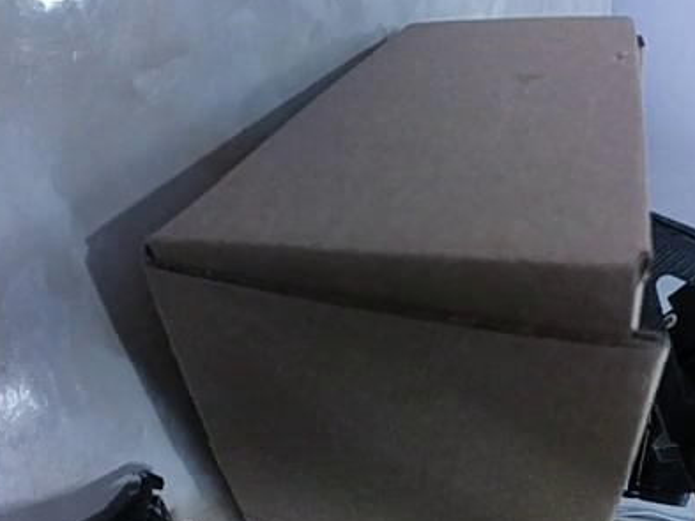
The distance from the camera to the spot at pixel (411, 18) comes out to 164 mm.
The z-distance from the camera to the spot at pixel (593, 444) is 68 mm.
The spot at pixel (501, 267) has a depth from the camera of 60 mm.
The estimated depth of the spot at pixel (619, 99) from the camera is 91 mm.
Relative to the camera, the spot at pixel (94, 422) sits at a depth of 90 mm.
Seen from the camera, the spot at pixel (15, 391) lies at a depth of 76 mm.
